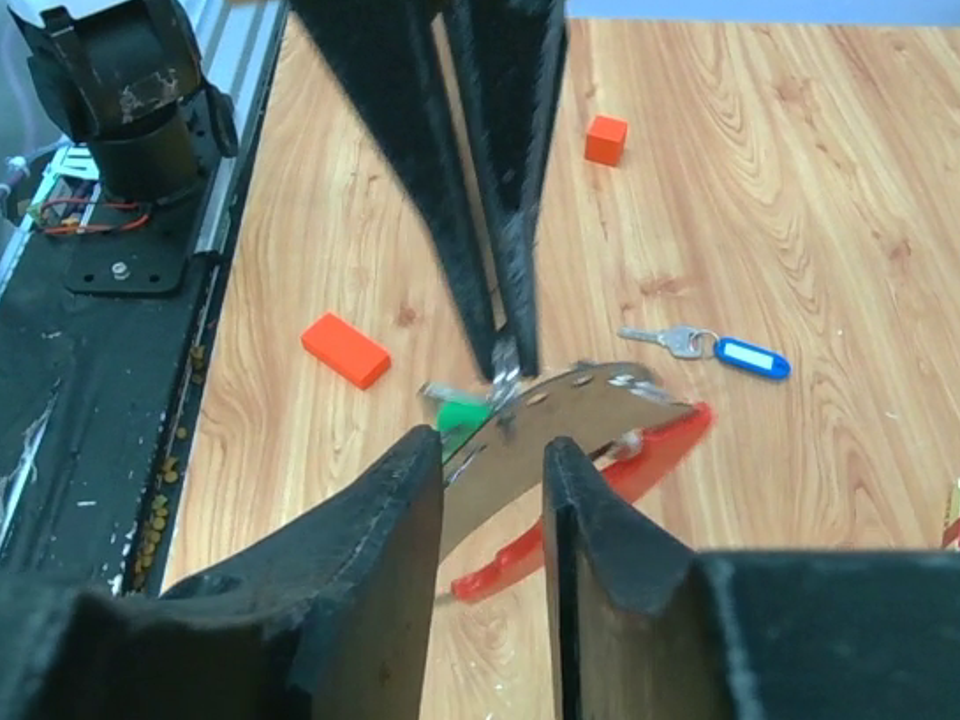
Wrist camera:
Input: If the robot grabbed at the view's centre and missed the oblong blue plastic tag located at (738, 352), on which side of the oblong blue plastic tag located at (738, 352) did that attempt land, right or left?
Output: left
Input: Nudging the oblong blue plastic tag located at (738, 352) sideways with fingers on its left side in the camera's view: away from the gripper or toward the gripper?
Output: away from the gripper
